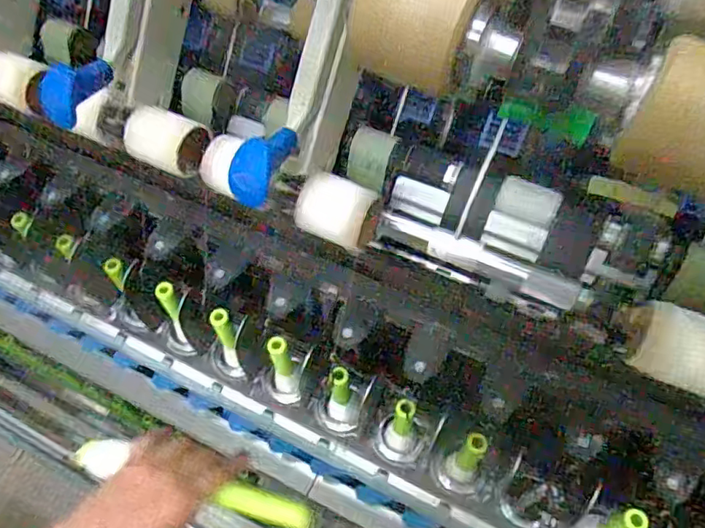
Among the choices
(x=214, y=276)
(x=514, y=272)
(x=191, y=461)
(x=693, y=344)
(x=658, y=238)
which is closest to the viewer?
(x=693, y=344)

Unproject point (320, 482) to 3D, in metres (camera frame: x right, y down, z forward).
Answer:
(-0.047, 0.318, 0.810)

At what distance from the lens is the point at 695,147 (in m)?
0.114

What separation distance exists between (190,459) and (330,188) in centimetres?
24.5

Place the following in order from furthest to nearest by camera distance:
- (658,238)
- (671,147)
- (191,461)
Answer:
(191,461) > (658,238) > (671,147)

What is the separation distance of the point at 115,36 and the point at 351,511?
2.240 ft

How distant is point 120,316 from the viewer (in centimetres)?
66.3

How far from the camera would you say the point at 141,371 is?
82.1 centimetres

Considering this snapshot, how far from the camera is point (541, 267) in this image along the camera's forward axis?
374mm

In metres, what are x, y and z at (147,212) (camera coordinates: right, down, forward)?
(-0.204, -0.051, 0.556)

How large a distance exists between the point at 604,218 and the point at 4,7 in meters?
0.450

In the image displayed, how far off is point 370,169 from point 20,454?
1.314 metres

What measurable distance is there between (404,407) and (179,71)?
1.135 feet

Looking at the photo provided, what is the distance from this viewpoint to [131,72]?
0.373 m

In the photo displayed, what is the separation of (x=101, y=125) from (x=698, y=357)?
1.319 feet

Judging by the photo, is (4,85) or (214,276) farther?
(214,276)

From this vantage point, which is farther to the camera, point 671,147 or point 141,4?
point 141,4

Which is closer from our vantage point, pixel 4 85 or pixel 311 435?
pixel 4 85

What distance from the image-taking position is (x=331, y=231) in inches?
13.59

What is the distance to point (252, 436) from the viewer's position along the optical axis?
0.826 m

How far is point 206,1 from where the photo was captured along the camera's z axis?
1.325ft

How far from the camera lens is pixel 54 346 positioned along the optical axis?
3.357ft

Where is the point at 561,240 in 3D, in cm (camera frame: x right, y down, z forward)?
(13.6, -1.5, 36.3)
